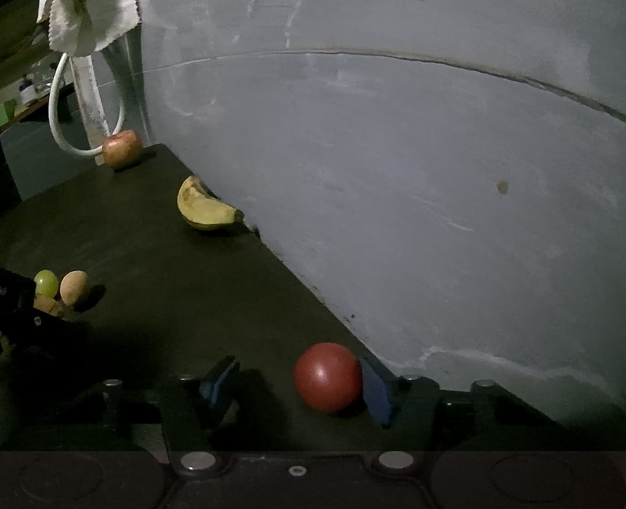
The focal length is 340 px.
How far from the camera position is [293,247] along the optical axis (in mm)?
231

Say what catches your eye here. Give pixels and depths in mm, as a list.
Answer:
- red tomato (328, 376): 128 mm

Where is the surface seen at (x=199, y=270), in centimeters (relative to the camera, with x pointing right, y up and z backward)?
(-8.5, -1.1, -24.2)

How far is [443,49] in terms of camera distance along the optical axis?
0.270 feet

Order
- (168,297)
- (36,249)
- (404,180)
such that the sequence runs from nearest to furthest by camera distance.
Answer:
(404,180) < (168,297) < (36,249)

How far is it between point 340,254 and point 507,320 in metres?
0.099

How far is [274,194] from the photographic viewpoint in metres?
0.225

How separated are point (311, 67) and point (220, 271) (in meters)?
0.156

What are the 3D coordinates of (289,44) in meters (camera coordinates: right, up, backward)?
(-0.010, 0.104, -0.143)

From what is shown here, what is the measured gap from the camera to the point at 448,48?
0.264 feet

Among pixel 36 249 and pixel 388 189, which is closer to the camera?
pixel 388 189

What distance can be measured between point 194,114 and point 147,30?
0.236m

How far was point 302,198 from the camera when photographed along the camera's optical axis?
19.5 cm

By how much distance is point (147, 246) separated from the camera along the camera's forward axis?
27.3 cm

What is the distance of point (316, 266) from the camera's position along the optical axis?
0.212m

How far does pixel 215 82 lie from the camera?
23.7 centimetres

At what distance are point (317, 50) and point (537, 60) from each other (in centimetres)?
9.6

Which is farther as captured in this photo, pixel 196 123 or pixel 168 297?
pixel 196 123
